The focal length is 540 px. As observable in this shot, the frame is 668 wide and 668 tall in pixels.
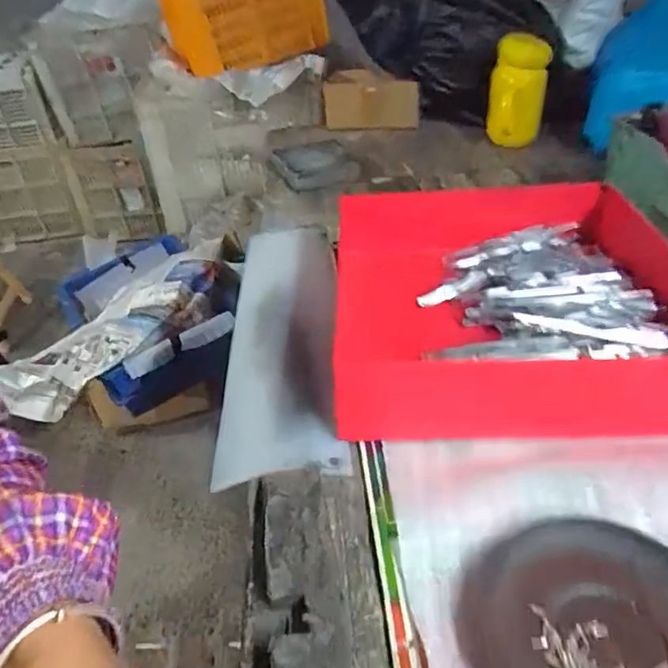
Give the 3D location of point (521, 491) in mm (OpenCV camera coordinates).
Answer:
(109, 92, 313)

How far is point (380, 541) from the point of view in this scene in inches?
12.03

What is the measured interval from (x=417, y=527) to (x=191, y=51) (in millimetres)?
1487

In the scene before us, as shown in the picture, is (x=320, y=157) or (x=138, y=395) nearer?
(x=320, y=157)

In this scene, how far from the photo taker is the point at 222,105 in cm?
125.1

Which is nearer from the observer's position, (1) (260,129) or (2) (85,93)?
(1) (260,129)

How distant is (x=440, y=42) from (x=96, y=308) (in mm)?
893

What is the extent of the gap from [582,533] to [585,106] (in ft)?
2.61

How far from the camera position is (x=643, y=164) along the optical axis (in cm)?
53.1

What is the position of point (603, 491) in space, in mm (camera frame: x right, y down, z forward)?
(151, 89, 301)

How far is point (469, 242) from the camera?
1.763 feet

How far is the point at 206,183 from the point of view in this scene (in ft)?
4.29

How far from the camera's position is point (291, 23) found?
128.7 centimetres

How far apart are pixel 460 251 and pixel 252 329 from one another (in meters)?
0.22

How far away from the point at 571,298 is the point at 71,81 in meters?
1.86

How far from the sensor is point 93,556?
10.22 inches

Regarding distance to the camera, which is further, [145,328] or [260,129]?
[260,129]

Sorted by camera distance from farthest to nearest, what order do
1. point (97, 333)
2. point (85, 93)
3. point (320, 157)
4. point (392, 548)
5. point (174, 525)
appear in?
point (85, 93) → point (174, 525) → point (97, 333) → point (320, 157) → point (392, 548)

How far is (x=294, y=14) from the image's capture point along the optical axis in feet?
4.21

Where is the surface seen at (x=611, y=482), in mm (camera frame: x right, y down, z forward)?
(158, 85, 306)

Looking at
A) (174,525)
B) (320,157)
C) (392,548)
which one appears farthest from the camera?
(174,525)

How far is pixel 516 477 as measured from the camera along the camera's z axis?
0.32 m

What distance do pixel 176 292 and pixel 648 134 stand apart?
0.80 m
